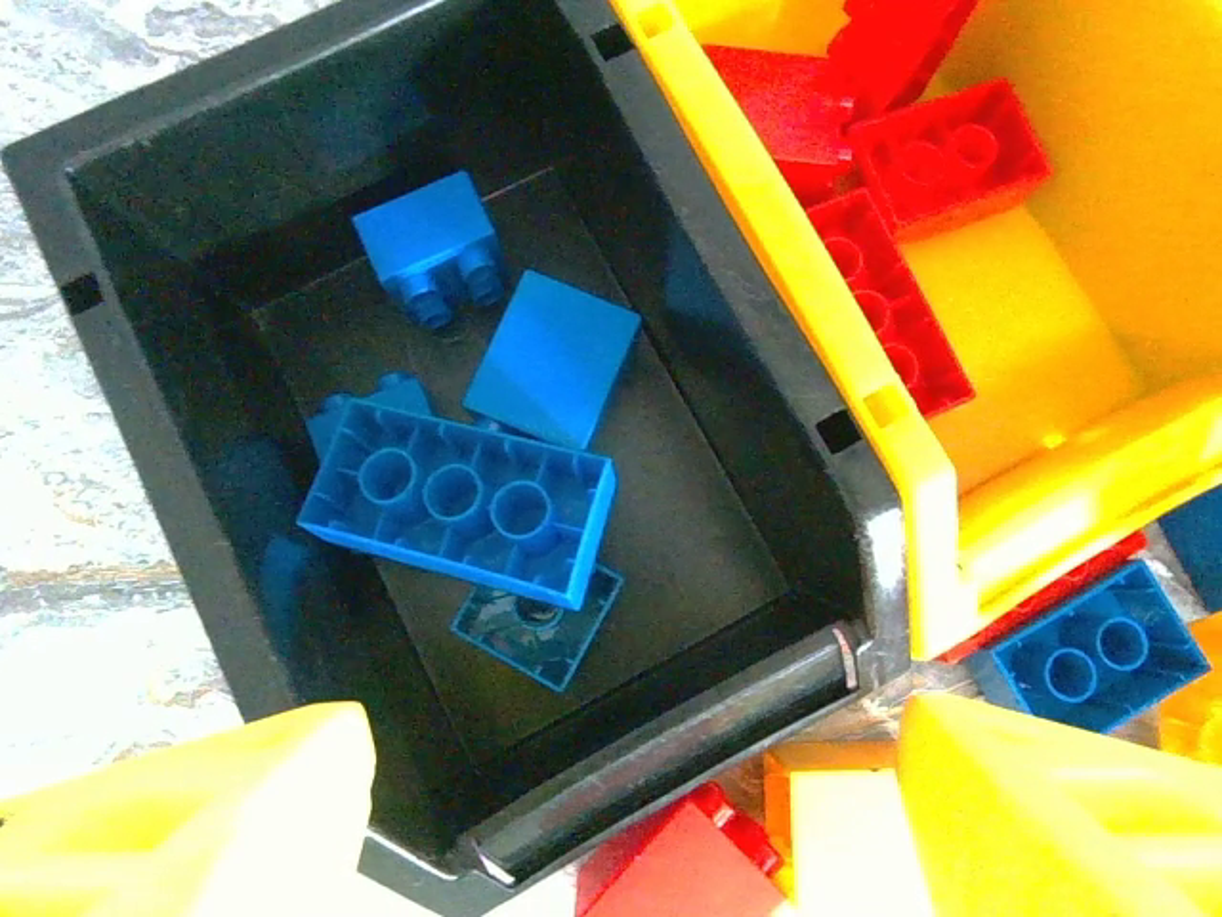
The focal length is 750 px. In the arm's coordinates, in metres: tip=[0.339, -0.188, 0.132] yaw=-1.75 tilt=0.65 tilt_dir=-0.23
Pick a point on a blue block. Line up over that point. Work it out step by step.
Blue block: pixel (562, 342)
Where the gripper would land: (614, 671)
Error right in the picture ≈ -0.014 m
Error up in the picture ≈ 0.081 m
Picture right, in the arm's axes = (cos(yaw), sin(yaw)) = (cos(-1.75), sin(-1.75)) = (-0.178, -0.984)
Picture up, in the arm's axes = (-sin(yaw), cos(yaw)) = (0.984, -0.178)
Move = error right × picture right + error up × picture up = -0.014 × (-0.178, -0.984) + 0.081 × (0.984, -0.178) = (0.082, -0.001) m
Goal = tip + move = (0.339, -0.188) + (0.082, -0.001) = (0.421, -0.189) m
Distance to move = √(0.082² + (-0.001)²) = 0.082 m
Lined up already (within 0.02 m)? 0.082 ≥ 0.02, so no
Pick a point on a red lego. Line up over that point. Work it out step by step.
Red lego: pixel (951, 161)
Where the gripper would land: (614, 671)
Error right in the picture ≈ 0.092 m
Error up in the picture ≈ 0.138 m
Picture right, in the arm's axes = (cos(yaw), sin(yaw)) = (cos(-1.75), sin(-1.75)) = (-0.178, -0.984)
Picture up, in the arm's axes = (-sin(yaw), cos(yaw)) = (0.984, -0.178)
Move = error right × picture right + error up × picture up = 0.092 × (-0.178, -0.984) + 0.138 × (0.984, -0.178) = (0.119, -0.115) m
Goal = tip + move = (0.339, -0.188) + (0.119, -0.115) = (0.458, -0.303) m
Distance to move = √(0.119² + (-0.115)²) = 0.165 m
Lined up already (within 0.02 m)? 0.165 ≥ 0.02, so no
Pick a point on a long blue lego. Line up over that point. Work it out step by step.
Long blue lego: pixel (1114, 650)
Where the gripper would land: (614, 671)
Error right in the picture ≈ 0.130 m
Error up in the picture ≈ 0.006 m
Picture right, in the arm's axes = (cos(yaw), sin(yaw)) = (cos(-1.75), sin(-1.75)) = (-0.178, -0.984)
Picture up, in the arm's axes = (-sin(yaw), cos(yaw)) = (0.984, -0.178)
Move = error right × picture right + error up × picture up = 0.130 × (-0.178, -0.984) + 0.006 × (0.984, -0.178) = (-0.017, -0.129) m
Goal = tip + move = (0.339, -0.188) + (-0.017, -0.129) = (0.322, -0.317) m
Distance to move = √((-0.017)² + (-0.129)²) = 0.130 m
Lined up already (within 0.02 m)? 0.130 ≥ 0.02, so no
